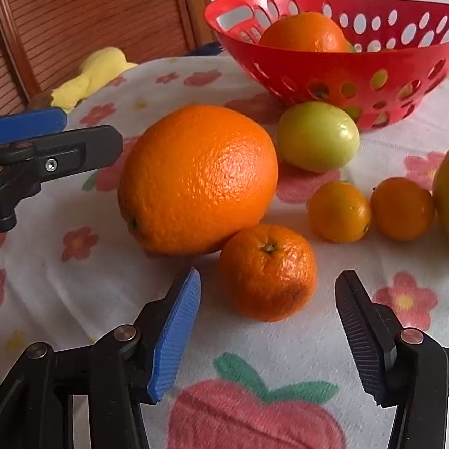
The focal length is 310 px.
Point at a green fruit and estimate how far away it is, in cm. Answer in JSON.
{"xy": [319, 136], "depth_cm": 19.1}
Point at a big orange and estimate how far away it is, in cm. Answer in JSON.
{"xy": [200, 179], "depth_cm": 13.1}
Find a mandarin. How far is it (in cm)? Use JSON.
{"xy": [268, 273], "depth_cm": 12.5}
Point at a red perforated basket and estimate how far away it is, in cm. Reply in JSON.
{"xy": [347, 2], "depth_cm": 31.5}
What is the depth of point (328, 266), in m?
0.165
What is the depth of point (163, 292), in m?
0.163
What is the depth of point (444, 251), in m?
0.160
